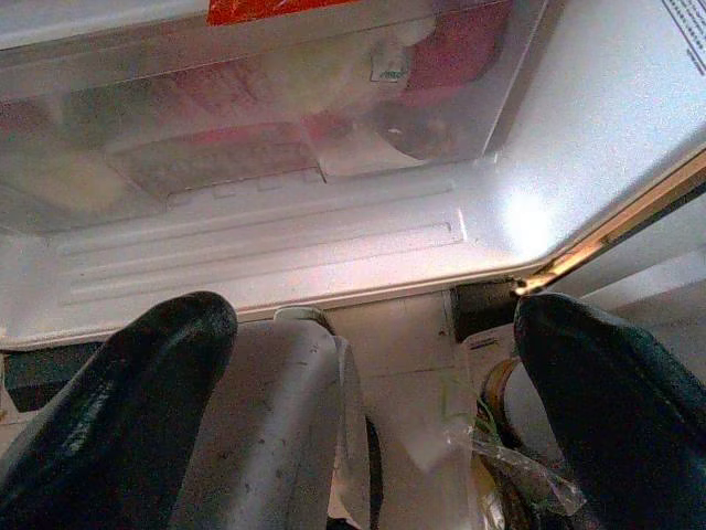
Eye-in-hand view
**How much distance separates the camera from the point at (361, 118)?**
0.409m

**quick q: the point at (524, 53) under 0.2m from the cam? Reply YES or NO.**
NO

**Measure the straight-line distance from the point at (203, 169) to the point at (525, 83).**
0.311m

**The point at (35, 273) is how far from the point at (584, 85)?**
0.543m

